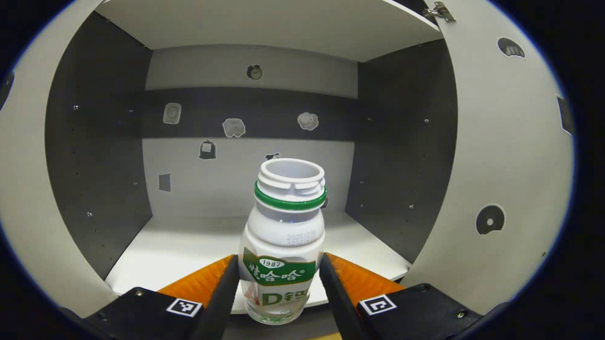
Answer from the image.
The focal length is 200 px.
[request] Along the viewing direction, how far away is the surface at 361,285, in mm? Just the number.
[reply] 82
[request] How far is the surface at 354,279 from where the picture was taken, in mm? Just the number.
[reply] 88
[request] the camera and the surface at 373,292 less than 40 millimetres apart?
[reply] Nope.
[request] Quick sanity check: the surface at 214,271 more than 40 millimetres out from the camera?
[reply] Yep.
[request] The surface at 168,290 closer than 26 millimetres to the lens?
[reply] Nope.
